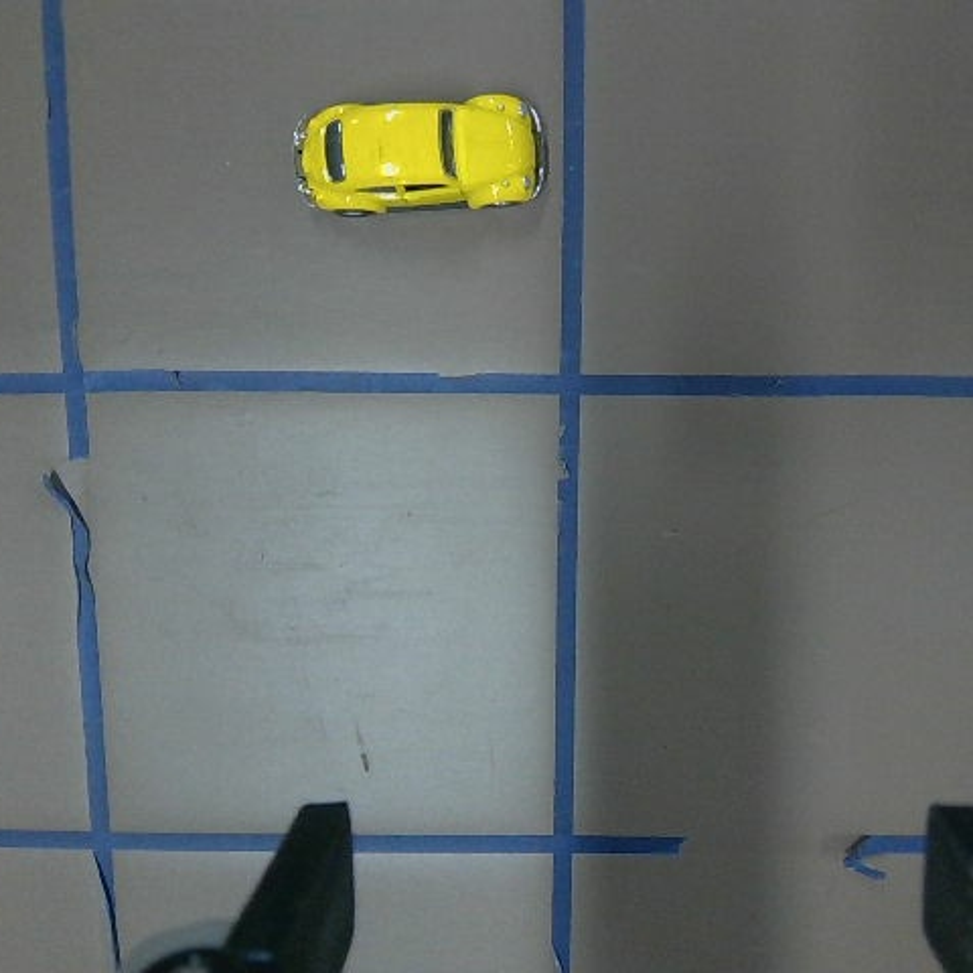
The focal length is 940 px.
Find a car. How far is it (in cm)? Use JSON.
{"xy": [475, 153], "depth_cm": 41.5}
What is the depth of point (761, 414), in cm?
45.9
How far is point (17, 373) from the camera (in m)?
0.452
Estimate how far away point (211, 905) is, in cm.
49.4
